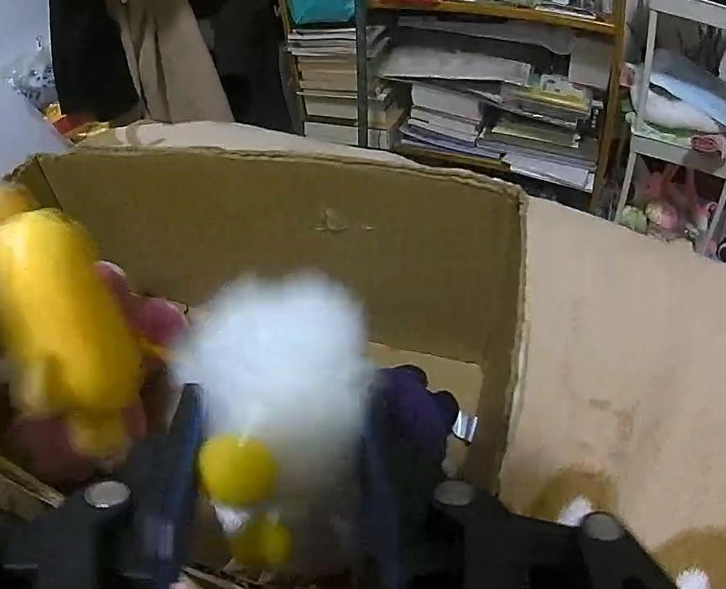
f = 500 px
camera-to-spot at pixel (480, 21) distance ... 84.3 centimeters
camera-to-spot at pixel (223, 98) distance ... 102.6 centimeters
camera-to-spot at pixel (201, 386) distance ... 9.8 centimeters
camera-to-spot at pixel (495, 517) distance ... 7.2 centimeters
camera-to-spot at pixel (571, 403) distance ... 23.6 centimeters
